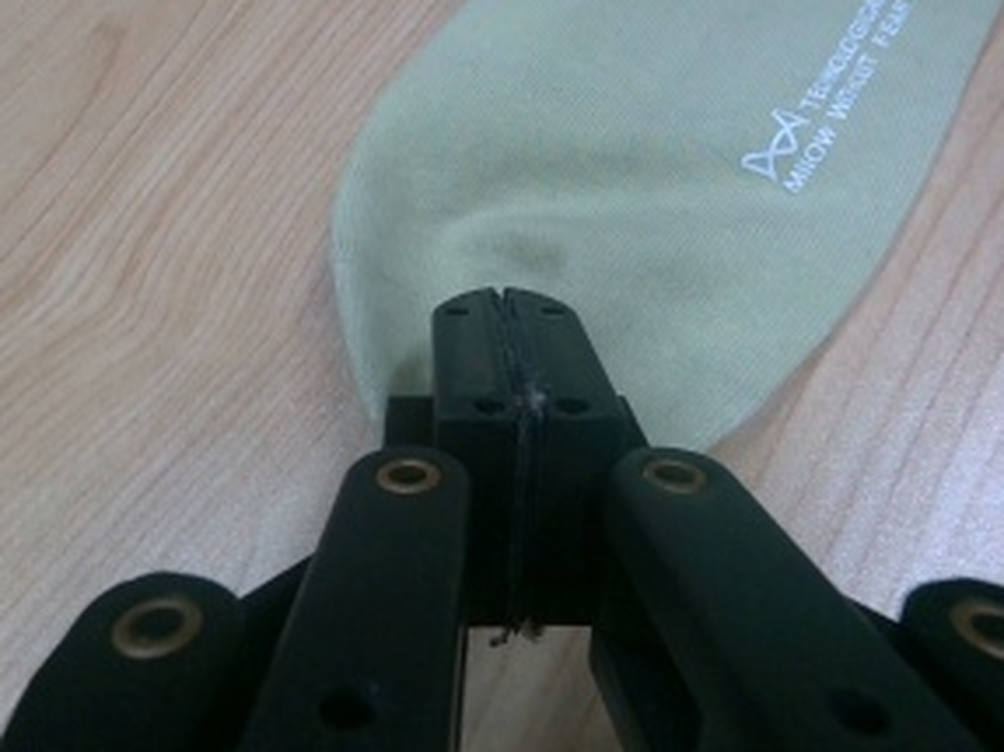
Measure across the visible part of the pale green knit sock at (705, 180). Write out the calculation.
Real size ≈ 8.9 cm
Opposite edges: (344, 180), (921, 180)
Apparent size = 921 - 344 = 577 px
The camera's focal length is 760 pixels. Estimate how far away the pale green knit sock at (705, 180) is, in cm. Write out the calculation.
Depth = focal length * real size / apparent size = 760 * 8.9 / 577 = 11.7 cm
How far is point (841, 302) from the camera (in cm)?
11.1
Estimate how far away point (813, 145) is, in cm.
12.0
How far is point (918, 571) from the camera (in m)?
0.10
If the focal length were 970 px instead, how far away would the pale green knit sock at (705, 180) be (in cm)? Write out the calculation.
Depth = focal length * real size / apparent size = 970 * 8.9 / 577 = 15.0 cm
